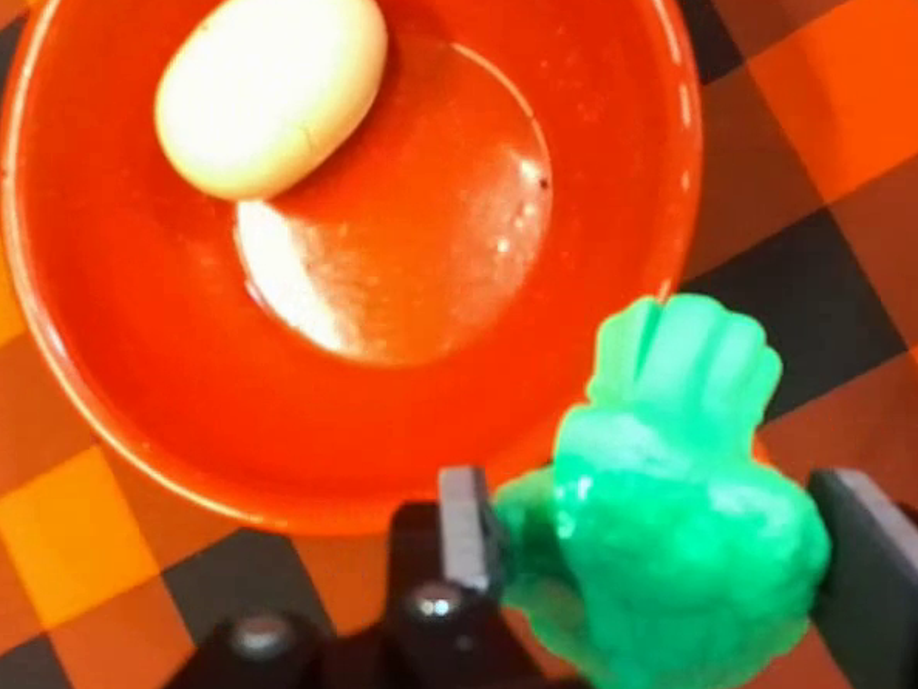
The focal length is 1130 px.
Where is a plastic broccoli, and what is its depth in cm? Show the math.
Position in the image: (665, 533)
Edge pixels: (558, 434), (813, 592)
Size in the image = √((813 − 558)² + (592 − 434)²) = 300 px
Real size ≈ 3.9 cm
Distance = focal length × real size / size in the image = 1130 × 3.9 / 300 = 14.7 cm
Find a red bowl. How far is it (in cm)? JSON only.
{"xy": [316, 345], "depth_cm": 30.3}
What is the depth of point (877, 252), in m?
0.269
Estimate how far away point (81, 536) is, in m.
0.328
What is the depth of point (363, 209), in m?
0.299
